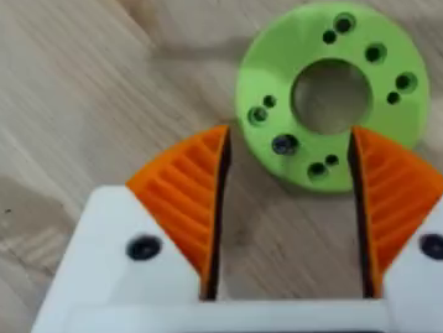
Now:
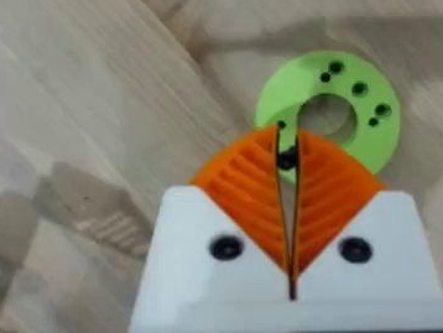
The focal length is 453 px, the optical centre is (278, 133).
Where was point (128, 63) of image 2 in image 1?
[54, 34]
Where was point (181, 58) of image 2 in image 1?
[122, 25]
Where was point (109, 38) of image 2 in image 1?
[30, 2]
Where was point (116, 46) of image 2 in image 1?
[39, 11]
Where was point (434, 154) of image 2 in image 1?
out of view
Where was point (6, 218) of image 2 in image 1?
out of view
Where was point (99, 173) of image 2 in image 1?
[24, 178]
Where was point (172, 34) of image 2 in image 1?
out of view
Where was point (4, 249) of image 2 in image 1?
out of view
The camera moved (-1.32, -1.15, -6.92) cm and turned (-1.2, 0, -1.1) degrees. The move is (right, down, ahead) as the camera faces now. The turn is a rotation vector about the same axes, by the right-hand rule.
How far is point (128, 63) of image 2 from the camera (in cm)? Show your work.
In image 1: (54, 34)
Lens distortion: small
Corrected for the turn = (54, 34) rotated by (1.2, 0, 1.1) degrees = (55, 20)
Disparity in x = 55 - 128 = -73 px
Pixels from centre = 55 - 278 = -223 px
Depth = (focal length · move right - pixels from centre · move ahead) / disparity = (453 · (-1.32) - (-223) · (-6.92)) / (-73) = (-597.96 - 1543.16) / (-73) = -2141.12 / (-73) = 29.3 cm
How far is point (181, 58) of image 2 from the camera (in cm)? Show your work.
In image 1: (122, 25)
Lens distortion: small
Corrected for the turn = (122, 25) rotated by (1.2, 0, 1.1) degrees = (123, 12)
Disparity in x = 123 - 181 = -58 px
Pixels from centre = 123 - 278 = -155 px
Depth = (focal length · move right - pixels from centre · move ahead) / disparity = (453 · (-1.32) - (-155) · (-6.92)) / (-58) = (-597.96 - 1072.6) / (-58) = -1670.56 / (-58) = 28.8 cm
